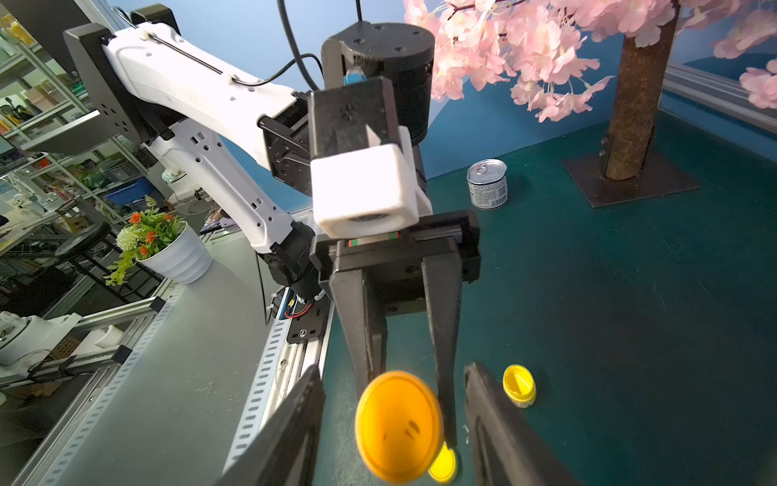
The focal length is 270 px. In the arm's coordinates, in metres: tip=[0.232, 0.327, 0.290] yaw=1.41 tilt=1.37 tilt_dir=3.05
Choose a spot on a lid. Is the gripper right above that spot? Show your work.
Lid: at (398, 412)
Where the gripper would land: (400, 397)
Error right in the image ≈ -0.002 m
Error up in the image ≈ -0.004 m
Image right, in the arm's axes = (cos(yaw), sin(yaw)) = (cos(1.41), sin(1.41)) = (0.160, 0.987)
Image up, in the arm's axes = (-sin(yaw), cos(yaw)) = (-0.987, 0.160)
Move = error right × image right + error up × image up = -0.002 × (0.160, 0.987) + (-0.004) × (-0.987, 0.160) = (0.004, -0.003) m
New position = tip + move = (0.232, 0.327) + (0.004, -0.003) = (0.236, 0.324) m
Length of the move = √(0.004² + (-0.003)²) = 0.005 m
Lined up (within 0.02 m)? 0.005 < 0.02, so yes
